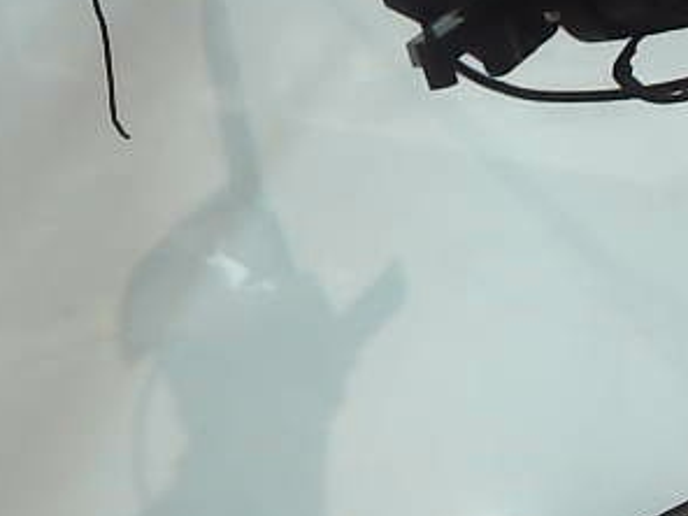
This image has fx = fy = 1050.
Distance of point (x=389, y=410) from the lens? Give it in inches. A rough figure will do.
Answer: 25 in
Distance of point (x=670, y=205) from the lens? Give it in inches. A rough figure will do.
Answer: 29 in
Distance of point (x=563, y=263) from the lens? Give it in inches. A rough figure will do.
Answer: 27 in
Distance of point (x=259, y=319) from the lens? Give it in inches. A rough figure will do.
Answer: 23 in
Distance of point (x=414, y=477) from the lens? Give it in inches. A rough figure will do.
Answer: 26 in
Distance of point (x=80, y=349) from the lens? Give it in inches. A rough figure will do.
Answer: 21 in
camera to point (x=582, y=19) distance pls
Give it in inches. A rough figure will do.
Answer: 15 in
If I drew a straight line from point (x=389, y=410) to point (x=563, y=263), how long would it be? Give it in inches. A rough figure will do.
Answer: 6 in
